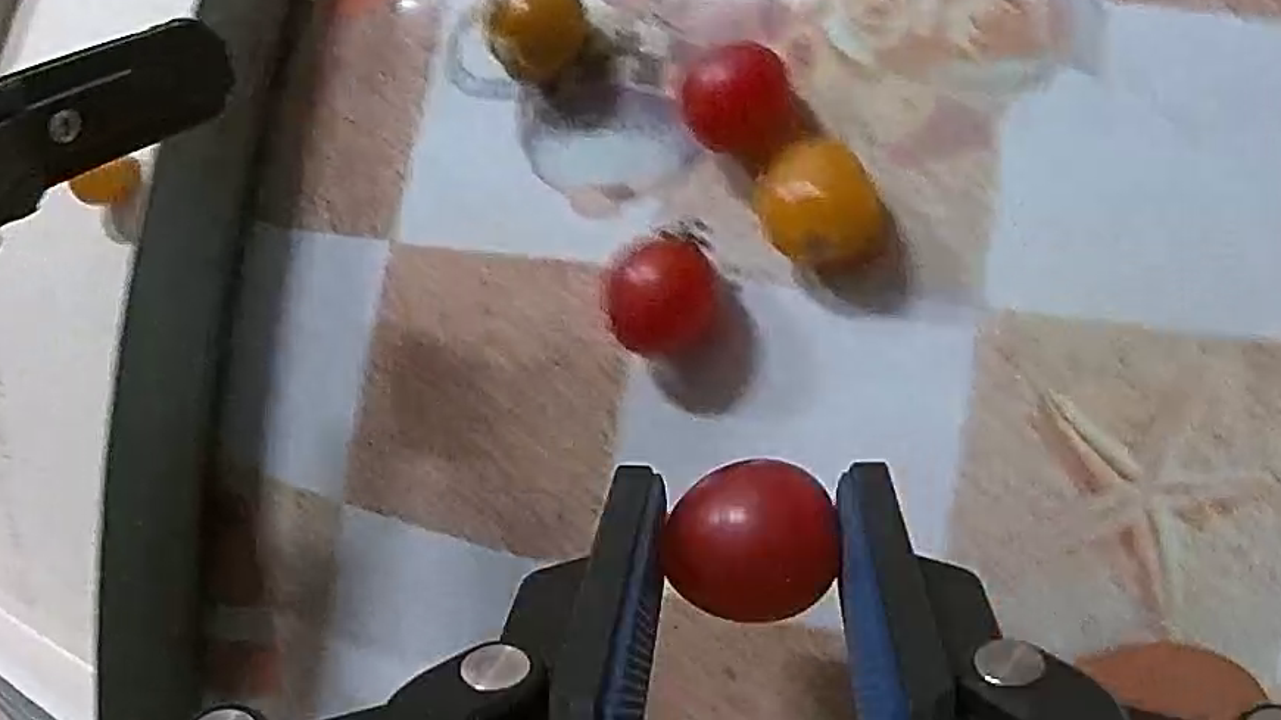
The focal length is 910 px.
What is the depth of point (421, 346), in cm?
19.2
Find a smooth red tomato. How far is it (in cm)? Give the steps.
Pixel: (754, 535)
Opposite edges: (751, 460), (751, 622)
Apparent size = 622 - 460 = 162 px
True size ≈ 2.1 cm
Depth = focal length * true size / apparent size = 910 * 2.1 / 162 = 11.8 cm
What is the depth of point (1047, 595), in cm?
14.8
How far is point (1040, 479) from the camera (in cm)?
15.2
